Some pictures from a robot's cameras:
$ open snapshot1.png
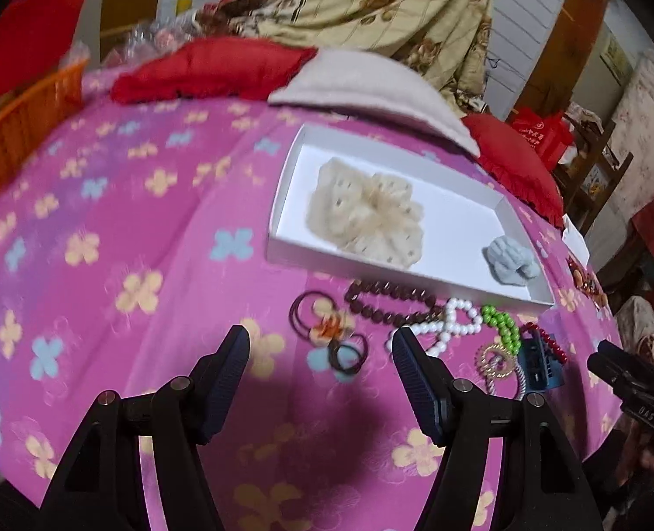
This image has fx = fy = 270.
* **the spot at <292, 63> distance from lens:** 40.1 centimeters
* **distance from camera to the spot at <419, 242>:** 22.9 centimeters
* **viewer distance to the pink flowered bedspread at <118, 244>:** 17.8 centimeters
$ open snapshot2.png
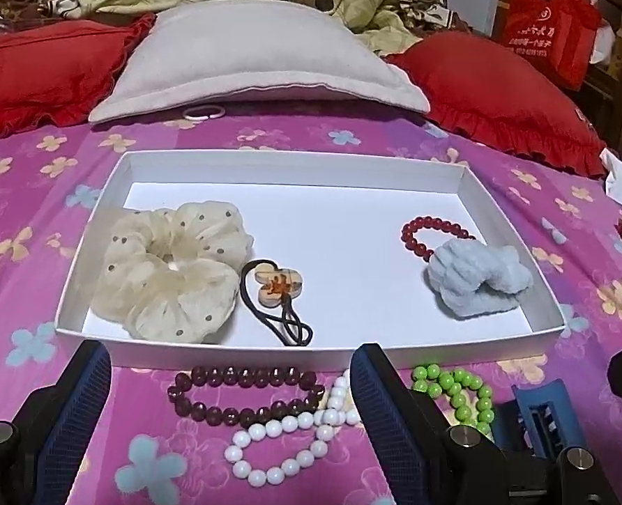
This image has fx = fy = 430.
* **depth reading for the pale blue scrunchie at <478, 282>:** 27.8 centimeters
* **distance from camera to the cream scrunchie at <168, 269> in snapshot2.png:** 25.9 centimeters
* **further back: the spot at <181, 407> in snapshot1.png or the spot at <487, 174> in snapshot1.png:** the spot at <487, 174> in snapshot1.png
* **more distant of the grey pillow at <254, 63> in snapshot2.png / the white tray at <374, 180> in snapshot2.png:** the grey pillow
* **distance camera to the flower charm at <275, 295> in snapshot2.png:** 28.2 centimeters
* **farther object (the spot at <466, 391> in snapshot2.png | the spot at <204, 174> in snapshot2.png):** the spot at <204, 174> in snapshot2.png
